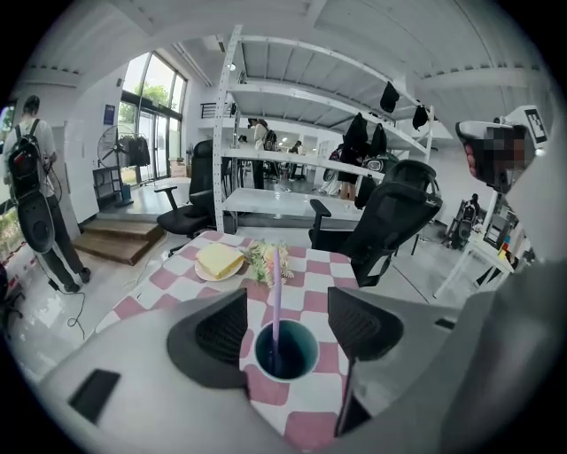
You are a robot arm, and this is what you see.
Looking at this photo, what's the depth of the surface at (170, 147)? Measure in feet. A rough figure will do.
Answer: Estimated at 12 feet.
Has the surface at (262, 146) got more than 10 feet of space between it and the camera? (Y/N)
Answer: N
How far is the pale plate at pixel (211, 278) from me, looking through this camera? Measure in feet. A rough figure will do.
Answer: The pale plate at pixel (211, 278) sits about 1 foot away.
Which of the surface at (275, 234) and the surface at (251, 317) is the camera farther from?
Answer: The surface at (275, 234), I'd say.
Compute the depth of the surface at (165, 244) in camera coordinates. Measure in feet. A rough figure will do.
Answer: Maybe 4 feet.
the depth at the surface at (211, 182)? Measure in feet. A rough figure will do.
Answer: It's roughly 4 feet from the lens.
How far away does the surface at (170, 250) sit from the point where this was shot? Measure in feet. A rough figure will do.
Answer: Depth: 4 feet.
